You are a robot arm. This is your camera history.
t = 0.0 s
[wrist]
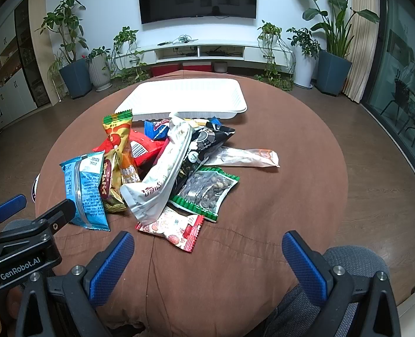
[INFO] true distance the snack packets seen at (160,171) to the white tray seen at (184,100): 28 cm
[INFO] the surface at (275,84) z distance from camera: 160 cm
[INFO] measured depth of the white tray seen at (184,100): 43 cm
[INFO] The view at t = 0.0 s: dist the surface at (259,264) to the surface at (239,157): 16 cm
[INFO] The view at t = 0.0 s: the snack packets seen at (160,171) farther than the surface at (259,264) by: 3 cm
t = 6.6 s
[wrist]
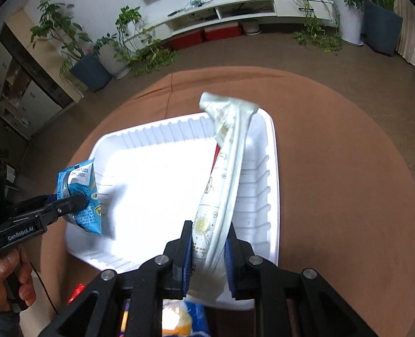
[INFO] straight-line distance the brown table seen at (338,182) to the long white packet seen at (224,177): 13 cm
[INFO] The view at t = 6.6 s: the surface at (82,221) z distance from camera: 18 cm
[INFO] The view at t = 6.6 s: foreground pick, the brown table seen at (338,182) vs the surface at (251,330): the surface at (251,330)
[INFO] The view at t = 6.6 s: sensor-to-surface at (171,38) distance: 137 cm
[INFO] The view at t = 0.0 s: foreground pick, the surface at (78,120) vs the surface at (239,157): the surface at (239,157)
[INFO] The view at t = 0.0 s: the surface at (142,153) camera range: 24 cm
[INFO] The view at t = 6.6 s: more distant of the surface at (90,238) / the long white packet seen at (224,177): the surface at (90,238)
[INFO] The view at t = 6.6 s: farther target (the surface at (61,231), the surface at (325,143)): the surface at (61,231)
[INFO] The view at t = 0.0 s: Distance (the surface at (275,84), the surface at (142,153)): 178 cm
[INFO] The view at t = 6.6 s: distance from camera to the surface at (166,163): 23 cm
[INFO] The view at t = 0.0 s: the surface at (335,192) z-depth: 22 cm
